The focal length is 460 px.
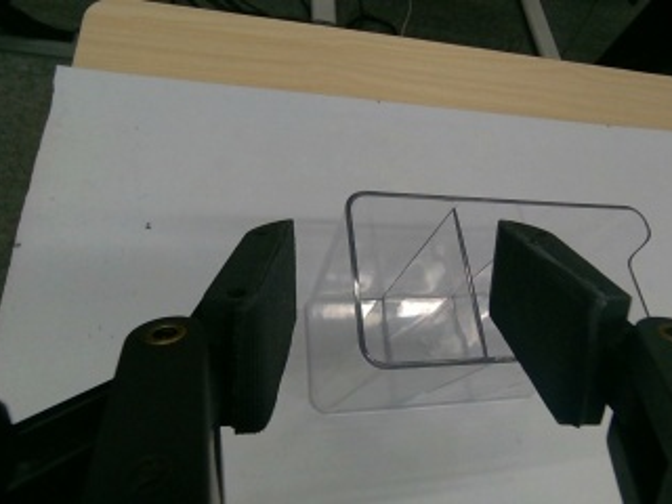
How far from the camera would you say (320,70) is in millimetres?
354

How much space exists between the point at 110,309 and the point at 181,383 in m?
0.185

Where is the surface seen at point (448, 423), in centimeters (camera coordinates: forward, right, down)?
(23.1, 5.8, 8.8)

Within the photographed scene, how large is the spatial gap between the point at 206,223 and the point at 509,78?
0.299m

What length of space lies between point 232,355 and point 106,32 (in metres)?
0.334

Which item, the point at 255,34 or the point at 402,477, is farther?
the point at 255,34

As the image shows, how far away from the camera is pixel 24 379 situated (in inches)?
8.13

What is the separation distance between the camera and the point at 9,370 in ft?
0.679

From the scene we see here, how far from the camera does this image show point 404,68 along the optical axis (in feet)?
1.228

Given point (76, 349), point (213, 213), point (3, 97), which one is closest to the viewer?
point (76, 349)

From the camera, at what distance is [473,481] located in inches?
8.70

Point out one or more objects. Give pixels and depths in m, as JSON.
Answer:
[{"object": "box", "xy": [414, 305], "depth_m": 0.257}]

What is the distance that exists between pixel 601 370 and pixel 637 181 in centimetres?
33.3

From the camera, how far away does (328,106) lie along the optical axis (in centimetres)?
31.2

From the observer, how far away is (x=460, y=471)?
222 mm

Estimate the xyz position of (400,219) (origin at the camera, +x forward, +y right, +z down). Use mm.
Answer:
(177, 25, -13)

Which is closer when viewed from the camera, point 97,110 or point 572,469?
point 572,469

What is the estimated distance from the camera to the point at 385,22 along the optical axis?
136.5 centimetres
